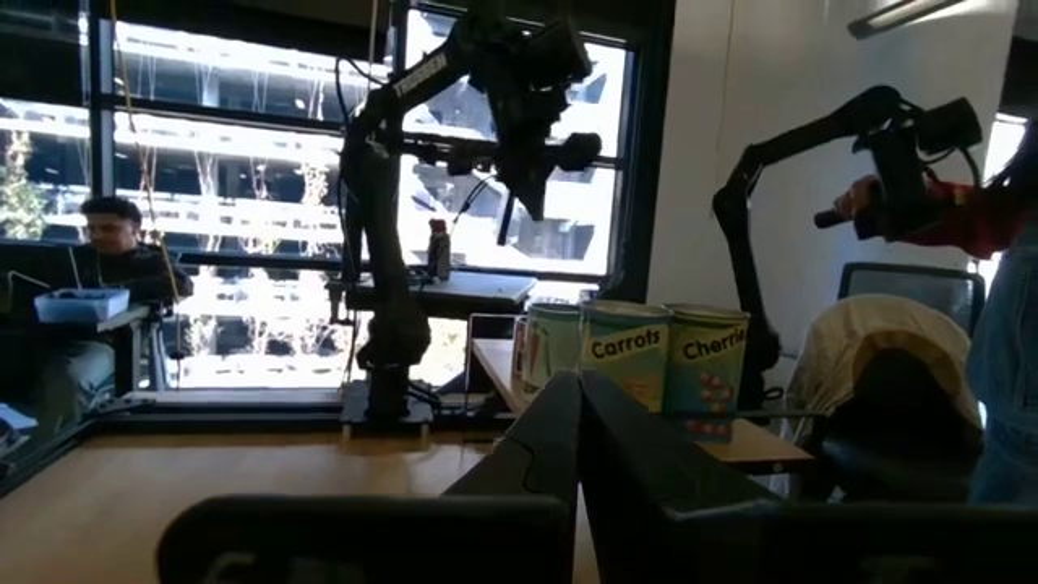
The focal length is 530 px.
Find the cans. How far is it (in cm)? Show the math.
Pixel: (625, 351)
Opposite edges: (580, 351), (665, 359)
Size in the image = sqrt((665 - 580)^2 + (359 - 351)^2) = 85 px
Real size ≈ 6.1 cm
Distance = focal length * real size / size in the image = 530 * 6.1 / 85 = 38.0 cm
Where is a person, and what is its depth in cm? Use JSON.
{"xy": [106, 227], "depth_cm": 209.8}
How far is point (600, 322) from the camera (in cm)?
35.9
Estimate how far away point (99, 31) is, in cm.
250.7
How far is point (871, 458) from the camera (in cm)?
123.3
